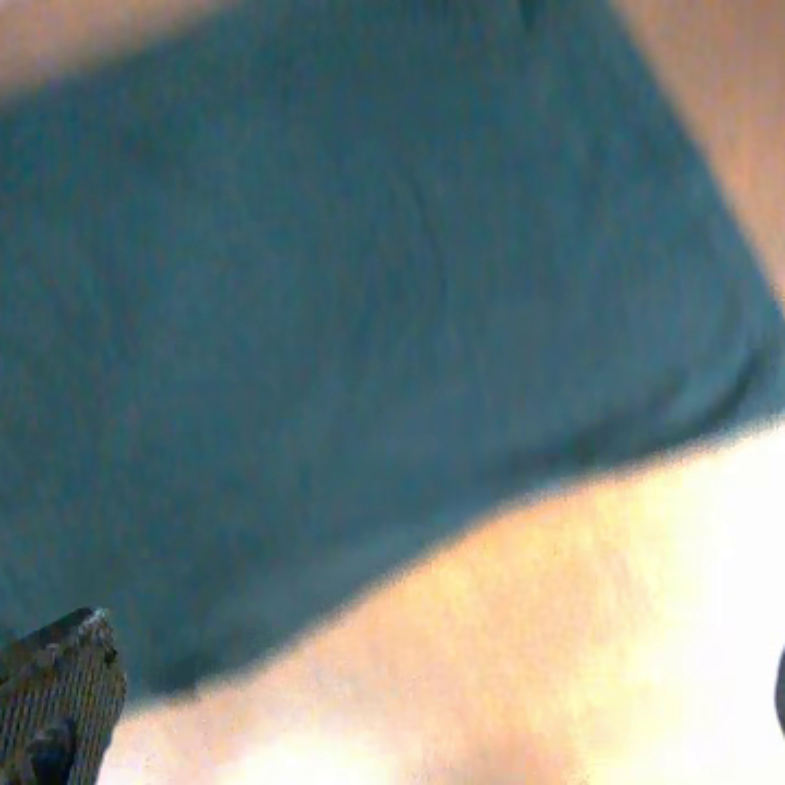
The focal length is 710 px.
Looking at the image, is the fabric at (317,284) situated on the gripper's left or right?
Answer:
Hmm, left.
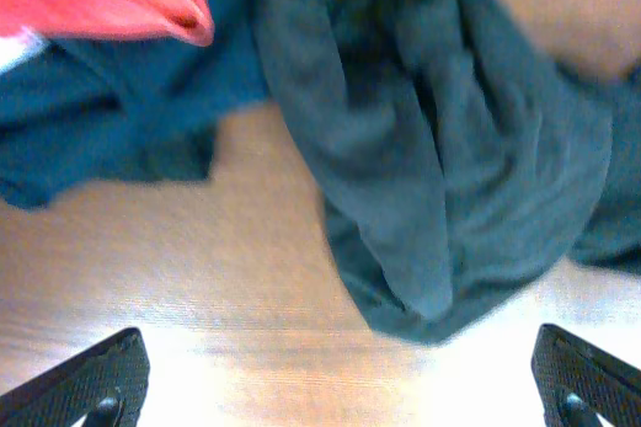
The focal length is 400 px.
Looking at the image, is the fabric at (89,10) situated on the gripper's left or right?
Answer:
Hmm, left.
